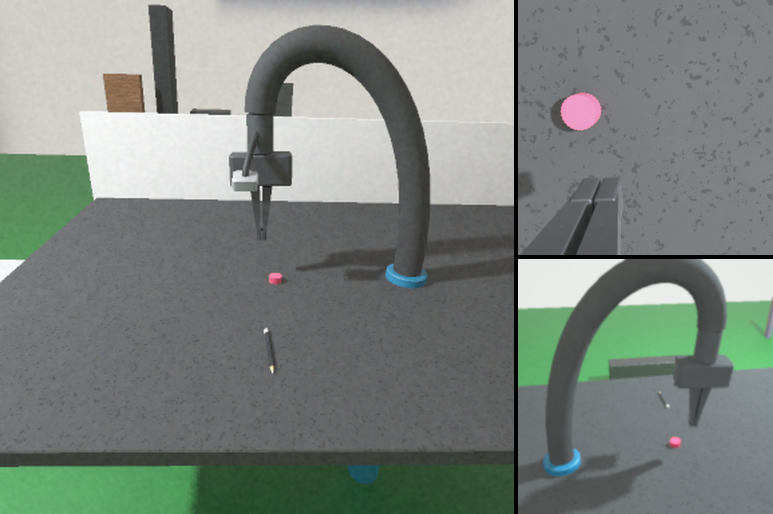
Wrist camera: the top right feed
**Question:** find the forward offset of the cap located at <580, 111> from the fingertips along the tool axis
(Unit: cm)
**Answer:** Approximately 7.8cm.

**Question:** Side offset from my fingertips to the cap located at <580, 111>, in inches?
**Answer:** 1.1in to the left.

